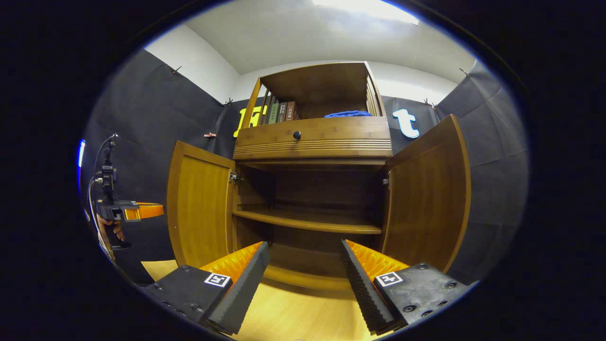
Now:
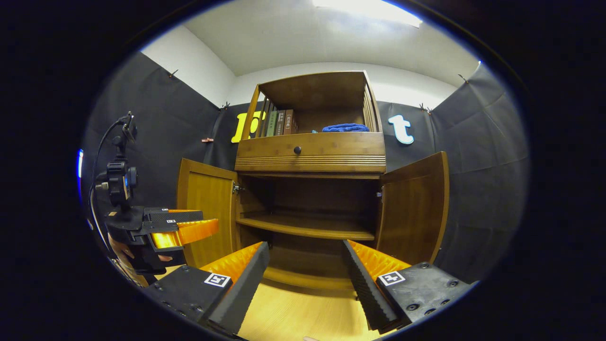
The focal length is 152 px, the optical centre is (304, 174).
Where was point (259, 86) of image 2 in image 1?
[261, 79]
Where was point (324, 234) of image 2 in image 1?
[325, 227]
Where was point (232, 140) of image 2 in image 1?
[234, 134]
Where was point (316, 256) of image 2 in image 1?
[318, 254]
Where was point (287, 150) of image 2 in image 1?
[286, 136]
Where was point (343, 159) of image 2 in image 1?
[346, 144]
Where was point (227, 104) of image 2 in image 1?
[230, 100]
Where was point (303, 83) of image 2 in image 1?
[304, 74]
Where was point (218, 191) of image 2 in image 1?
[214, 179]
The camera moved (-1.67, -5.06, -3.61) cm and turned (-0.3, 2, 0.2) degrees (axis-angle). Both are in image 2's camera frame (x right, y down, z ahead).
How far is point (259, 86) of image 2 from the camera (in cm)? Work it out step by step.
Match in image 1: (261, 79)
Lens distortion: too large to triangulate
Estimated depth: about 72.9 cm
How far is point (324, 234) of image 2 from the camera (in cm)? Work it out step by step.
Match in image 1: (325, 227)
Lens distortion: too large to triangulate
Estimated depth: about 49.0 cm
